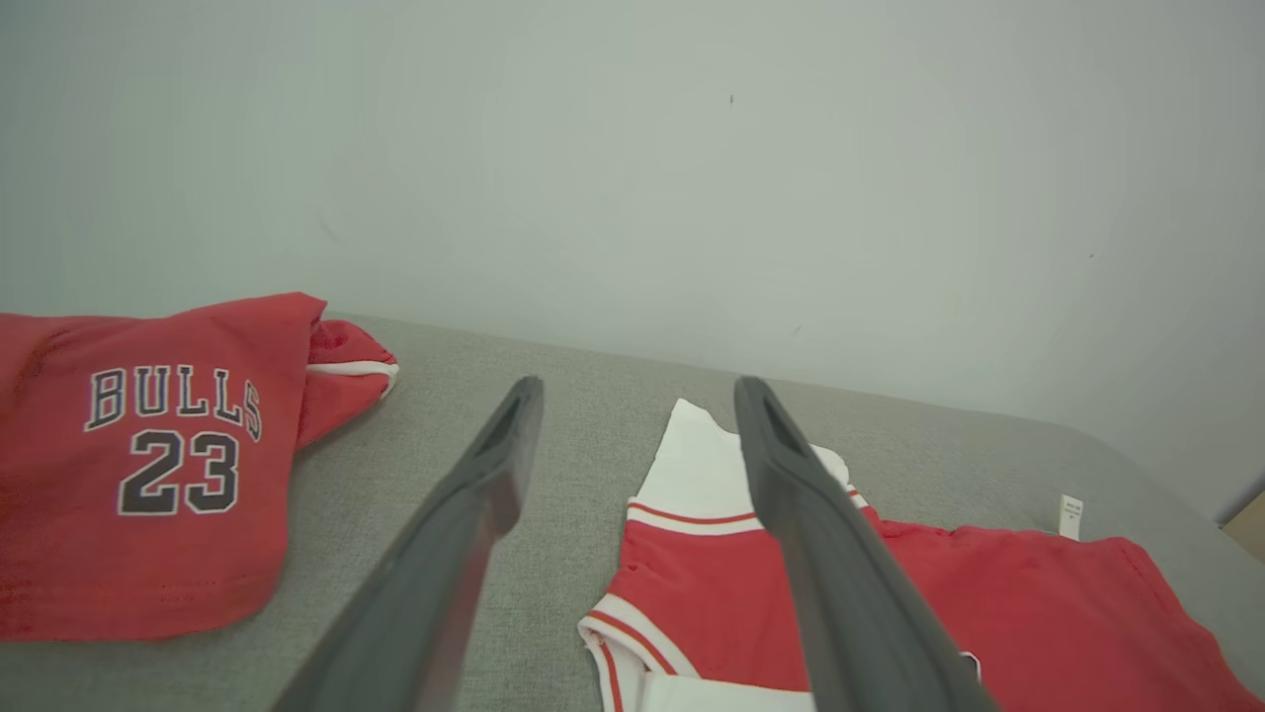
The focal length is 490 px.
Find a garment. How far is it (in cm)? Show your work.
Position in the image: (164, 408)
Opposite edges: (199, 309), (199, 630)
Span in the image = 630 - 309 = 321 px
True span: about 12.8 cm
Depth = focal length * true span / span in the image = 490 * 12.8 / 321 = 19.5 cm
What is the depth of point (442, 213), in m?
0.529
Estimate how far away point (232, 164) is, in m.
0.490
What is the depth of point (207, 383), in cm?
19.7
